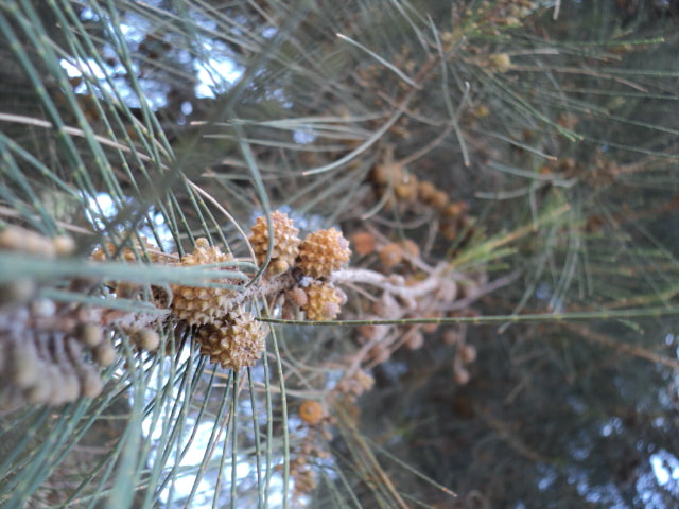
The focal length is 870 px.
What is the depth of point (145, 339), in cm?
16.2
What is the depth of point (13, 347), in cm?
13.8
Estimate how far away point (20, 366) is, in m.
0.135
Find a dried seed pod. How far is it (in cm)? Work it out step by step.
Position in the image: (232, 340)
Edges: (198, 341), (263, 338)
Apparent size = √((263 − 198)² + (341 − 338)²) = 65 px
Actual size ≈ 1.3 cm
Distance from the camera = focal length × actual size / apparent size = 870 × 1.3 / 65 = 17.4 cm
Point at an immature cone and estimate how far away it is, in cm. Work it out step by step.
Position in the image: (197, 296)
Edges: (195, 325), (207, 241)
Apparent size = √((207 − 195)² + (325 − 241)²) = 85 px
Actual size ≈ 1.7 cm
Distance from the camera = focal length × actual size / apparent size = 870 × 1.7 / 85 = 17.4 cm
